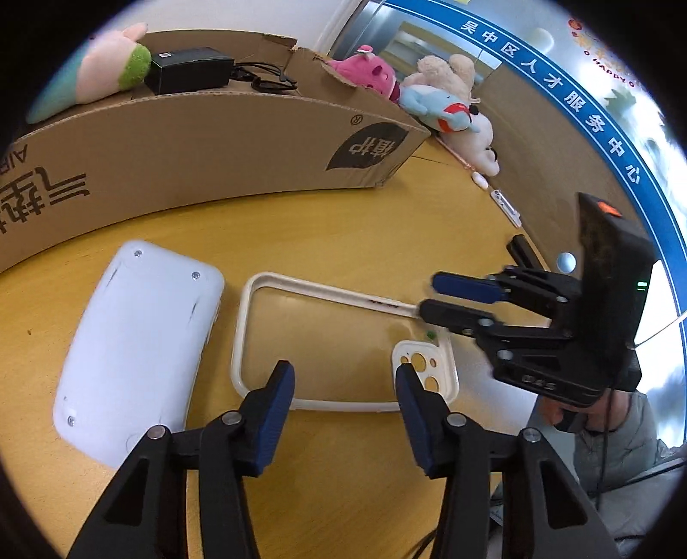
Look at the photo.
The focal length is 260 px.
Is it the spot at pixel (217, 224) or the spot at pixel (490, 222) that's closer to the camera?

The spot at pixel (217, 224)

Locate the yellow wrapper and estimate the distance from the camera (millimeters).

I don't see any yellow wrapper in this image.

